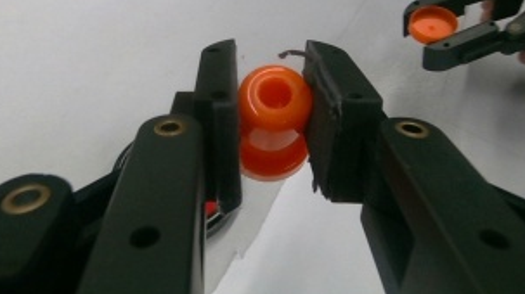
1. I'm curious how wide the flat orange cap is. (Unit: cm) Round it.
3 cm
